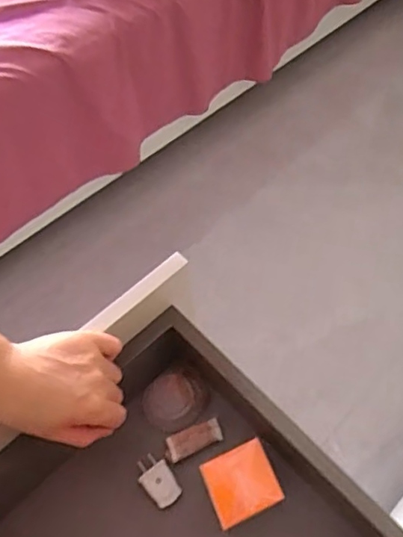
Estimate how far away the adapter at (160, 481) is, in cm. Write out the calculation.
Edge pixels: (147, 454), (174, 503)
Real size ~ 6.0 cm
Size in pixels = sqrt((174 - 147)**2 + (503 - 454)**2) = 56 px
Focal length ~ 540 px
Depth = focal length * real size / size in pixels = 540 * 6.0 / 56 = 57.9 cm
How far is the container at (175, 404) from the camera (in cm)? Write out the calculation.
Edge pixels: (151, 424), (198, 377)
Real size ~ 7.5 cm
Size in pixels = sqrt((198 - 151)**2 + (424 - 377)**2) = 66 px
Depth = focal length * real size / size in pixels = 540 * 7.5 / 66 = 61.4 cm
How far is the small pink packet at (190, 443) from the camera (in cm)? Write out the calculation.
Edge pixels: (165, 453), (220, 426)
Real size ~ 6.7 cm
Size in pixels = sqrt((220 - 165)**2 + (453 - 426)**2) = 61 px
Depth = focal length * real size / size in pixels = 540 * 6.7 / 61 = 59.3 cm
